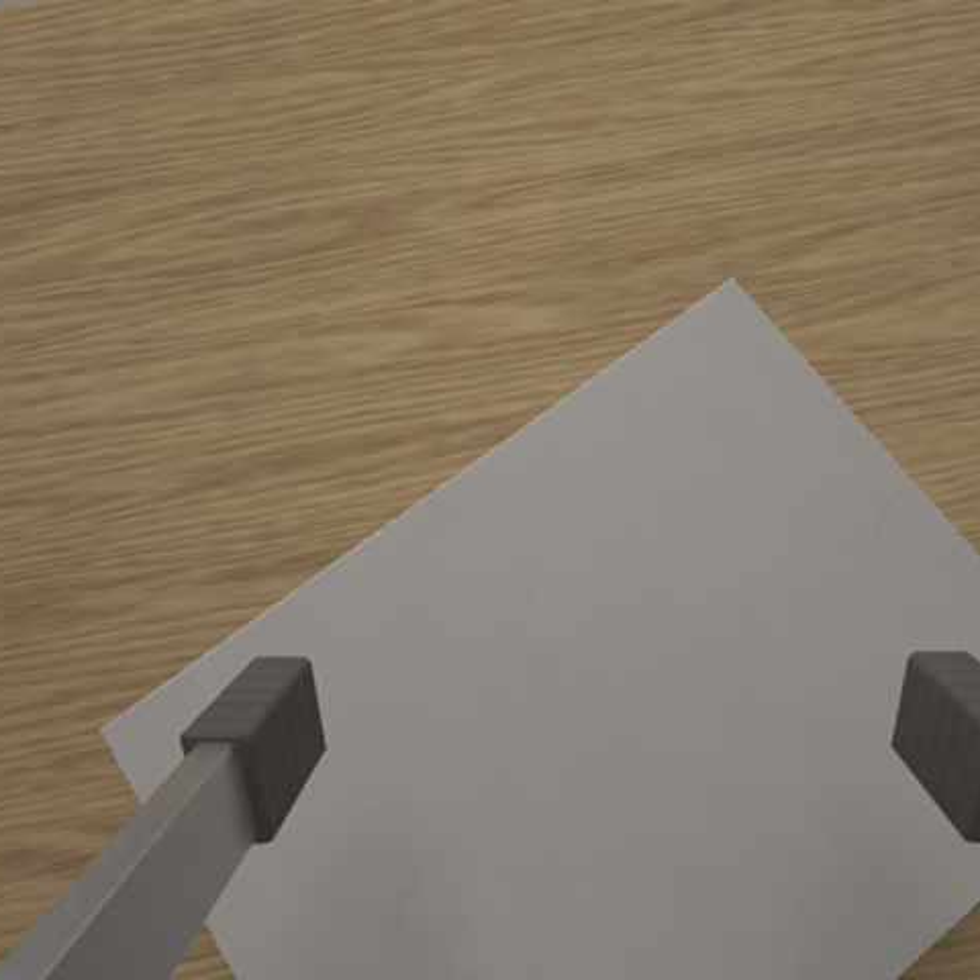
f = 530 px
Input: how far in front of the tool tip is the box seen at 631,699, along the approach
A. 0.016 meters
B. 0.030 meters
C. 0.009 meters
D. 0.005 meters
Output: B
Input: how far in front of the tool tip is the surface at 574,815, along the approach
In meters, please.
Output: 0.019 meters.
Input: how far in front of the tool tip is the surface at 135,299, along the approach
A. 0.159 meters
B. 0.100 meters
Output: A
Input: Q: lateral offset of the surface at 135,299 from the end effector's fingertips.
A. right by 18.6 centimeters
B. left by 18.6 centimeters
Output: B
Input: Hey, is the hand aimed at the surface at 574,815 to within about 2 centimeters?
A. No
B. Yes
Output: A
